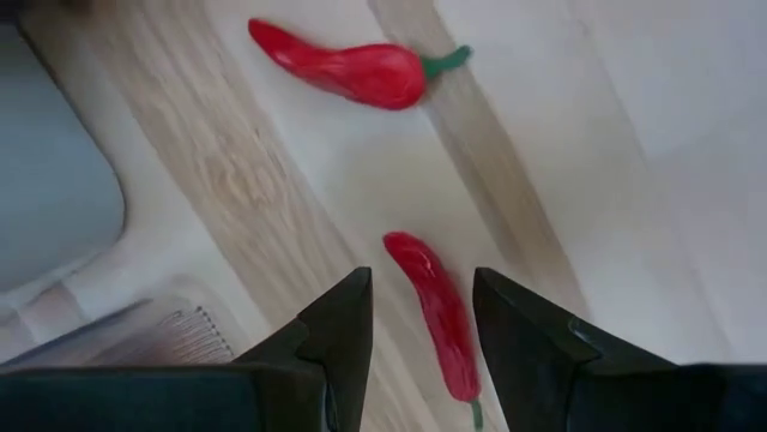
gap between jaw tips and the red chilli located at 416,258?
Distance from the fingertips to the red chilli located at 416,258: 1.1 centimetres.
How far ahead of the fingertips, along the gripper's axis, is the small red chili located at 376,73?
The remaining forward travel before the fingers are even with the small red chili located at 376,73 is 0.8 centimetres.
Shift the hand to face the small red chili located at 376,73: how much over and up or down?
The sideways and vertical offset from the gripper's axis to the small red chili located at 376,73 is 1.3 centimetres to the left and 5.7 centimetres up.
